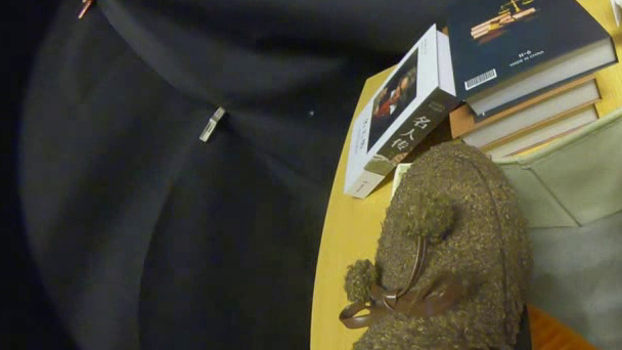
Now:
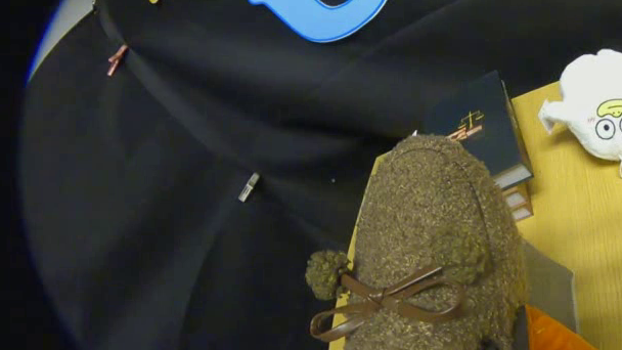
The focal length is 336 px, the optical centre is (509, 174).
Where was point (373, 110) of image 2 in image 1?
[370, 20]
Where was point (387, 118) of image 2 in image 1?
[386, 28]
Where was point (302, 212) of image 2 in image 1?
[273, 155]
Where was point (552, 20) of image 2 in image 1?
out of view
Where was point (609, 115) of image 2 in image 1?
out of view
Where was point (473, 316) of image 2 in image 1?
on the gripper
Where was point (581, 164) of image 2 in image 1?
out of view
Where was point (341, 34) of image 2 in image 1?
out of view
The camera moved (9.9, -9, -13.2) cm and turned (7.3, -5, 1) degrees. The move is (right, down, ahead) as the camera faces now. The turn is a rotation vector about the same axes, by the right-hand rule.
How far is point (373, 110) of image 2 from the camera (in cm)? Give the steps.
Match in image 1: (370, 20)
Lens distortion: too large to triangulate
Depth by eye ≈ 78.4 cm
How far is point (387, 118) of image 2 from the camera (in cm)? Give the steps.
Match in image 1: (386, 28)
Lens distortion: too large to triangulate
Depth by eye ≈ 80.8 cm
